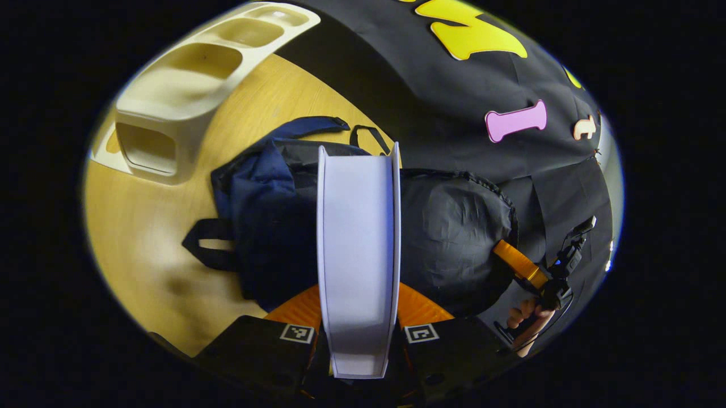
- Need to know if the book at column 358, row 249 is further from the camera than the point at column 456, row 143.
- Nope.
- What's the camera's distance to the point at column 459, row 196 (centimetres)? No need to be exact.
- Approx. 23 centimetres.
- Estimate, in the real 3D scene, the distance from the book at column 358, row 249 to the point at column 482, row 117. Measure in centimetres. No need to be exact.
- Approx. 56 centimetres.
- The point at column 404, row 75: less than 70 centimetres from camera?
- Yep.
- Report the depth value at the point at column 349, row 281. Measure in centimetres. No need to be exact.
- Approx. 9 centimetres.
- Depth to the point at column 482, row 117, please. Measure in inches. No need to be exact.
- Approx. 15 inches.
